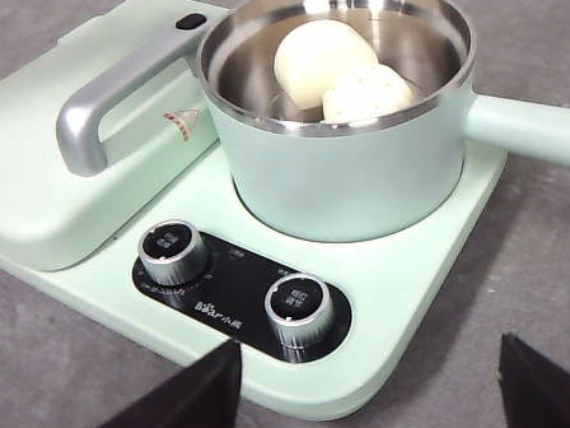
Query: If the hand keeps moving straight where it points, how far until the fingertips are level with the flat griddle cover at pixel (27, 170)? Reply in plain English.
Result: Something like 227mm.
Query: How far must the fingertips go to be at the small steamer at pixel (345, 157)? Reply in plain English.
Result: That's about 173mm.
Query: What side-to-side motion aligns the claw with the flat griddle cover at pixel (27, 170)? Reply in plain English.
Result: Roughly 203mm to the left for the flat griddle cover at pixel (27, 170).
